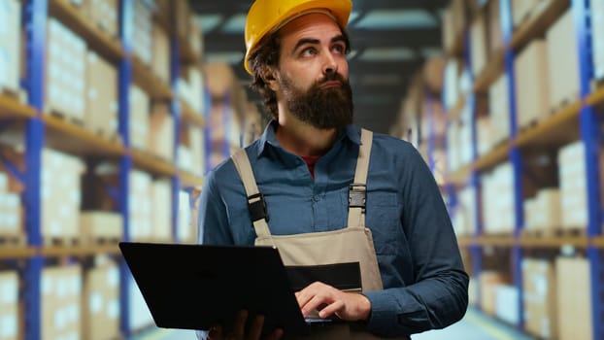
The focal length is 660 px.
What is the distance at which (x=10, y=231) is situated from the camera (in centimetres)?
325

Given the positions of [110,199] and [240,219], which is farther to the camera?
[110,199]

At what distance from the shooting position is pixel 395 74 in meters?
4.23

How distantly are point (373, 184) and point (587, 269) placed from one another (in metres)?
2.65

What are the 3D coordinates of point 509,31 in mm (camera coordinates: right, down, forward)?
(1558, -1040, 4941)

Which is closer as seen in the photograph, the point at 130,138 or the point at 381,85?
the point at 381,85

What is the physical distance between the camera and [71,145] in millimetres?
4555

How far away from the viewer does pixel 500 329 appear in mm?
5461

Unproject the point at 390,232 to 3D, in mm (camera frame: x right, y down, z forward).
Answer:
(202, 142, 1493)

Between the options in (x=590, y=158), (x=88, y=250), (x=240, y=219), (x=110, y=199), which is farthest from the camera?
(x=110, y=199)

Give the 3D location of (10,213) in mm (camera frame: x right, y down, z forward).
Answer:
(-1447, 214, 3260)

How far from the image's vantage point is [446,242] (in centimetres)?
149

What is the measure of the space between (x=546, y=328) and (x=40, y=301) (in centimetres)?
327

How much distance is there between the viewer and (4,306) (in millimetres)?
3227

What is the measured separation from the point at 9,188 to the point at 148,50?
2.21 meters

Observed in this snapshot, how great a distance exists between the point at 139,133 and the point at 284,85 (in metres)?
3.75

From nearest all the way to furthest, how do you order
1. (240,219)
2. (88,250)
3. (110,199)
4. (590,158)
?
(240,219), (590,158), (88,250), (110,199)

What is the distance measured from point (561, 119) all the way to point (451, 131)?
3529 millimetres

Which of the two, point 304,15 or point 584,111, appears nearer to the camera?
point 304,15

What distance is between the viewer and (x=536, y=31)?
15.1 ft

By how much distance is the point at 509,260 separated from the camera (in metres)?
6.27

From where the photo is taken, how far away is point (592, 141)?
3453 millimetres

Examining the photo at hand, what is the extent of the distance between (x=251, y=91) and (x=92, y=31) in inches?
101
